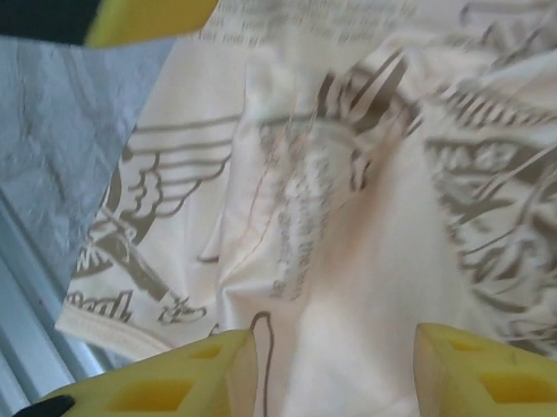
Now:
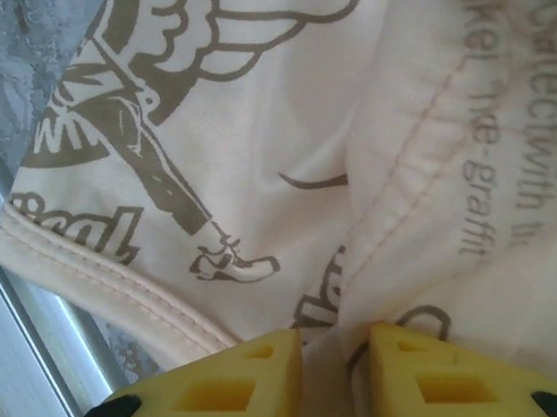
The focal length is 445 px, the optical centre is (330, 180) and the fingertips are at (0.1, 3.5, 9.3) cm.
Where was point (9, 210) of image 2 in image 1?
[66, 303]
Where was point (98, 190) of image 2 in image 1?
[109, 285]
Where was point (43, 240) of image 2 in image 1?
[83, 316]
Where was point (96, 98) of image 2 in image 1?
[104, 237]
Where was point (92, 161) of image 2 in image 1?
[105, 270]
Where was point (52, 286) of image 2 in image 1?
[88, 339]
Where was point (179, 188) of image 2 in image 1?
[149, 277]
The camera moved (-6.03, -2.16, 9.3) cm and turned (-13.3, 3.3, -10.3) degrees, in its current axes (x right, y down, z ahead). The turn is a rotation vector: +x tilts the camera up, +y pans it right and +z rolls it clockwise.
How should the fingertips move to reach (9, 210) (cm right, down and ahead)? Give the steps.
Same point in image 1: (66, 303)
Lens distortion: small
With the camera's turn undone = (66, 303) rotated by (13.3, -3.3, 10.3) degrees = (28, 148)
Parallax in y = 148 - 210 = -62 px
Pixels from centre = 148 - 180 = -32 px
Depth = (focal length · move down - pixels from centre · move ahead) / parallax = (445 · (-2.16) - (-32) · 9.3) / (-62) = (-961.2 - (-297.6)) / (-62) = -663.6 / (-62) = 10.7 cm
Right of the camera = (x - centre x) · depth / focal length = (9 - 330) · 10.7 / 445 = -7.7 cm
Down from the camera = (y - centre y) · depth / focal length = (210 - 180) · 10.7 / 445 = 0.7 cm
Offset = (right, down, depth) - fingertips = (-7.7, 0.7, 10.7) - (0.1, 3.5, 9.3) = (-7.8, -2.8, 1.4) cm
Between the fingers? no
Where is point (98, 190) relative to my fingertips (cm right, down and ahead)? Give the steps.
Same point in image 1: (109, 285)
Lens distortion: small
With the camera's turn undone = (109, 285) rotated by (13.3, -3.3, 10.3) degrees = (74, 138)
Parallax in y = 138 - 190 = -52 px
Pixels from centre = 138 - 180 = -42 px
Depth = (focal length · move down - pixels from centre · move ahead) / parallax = (445 · (-2.16) - (-42) · 9.3) / (-52) = (-961.2 - (-390.6)) / (-52) = -570.6 / (-52) = 11.0 cm
Right of the camera = (x - centre x) · depth / focal length = (98 - 330) · 11.0 / 445 = -5.7 cm
Down from the camera = (y - centre y) · depth / focal length = (190 - 180) · 11.0 / 445 = 0.2 cm
Offset = (right, down, depth) - fingertips = (-5.7, 0.2, 11.0) - (0.1, 3.5, 9.3) = (-5.8, -3.3, 1.7) cm
Between the fingers? no
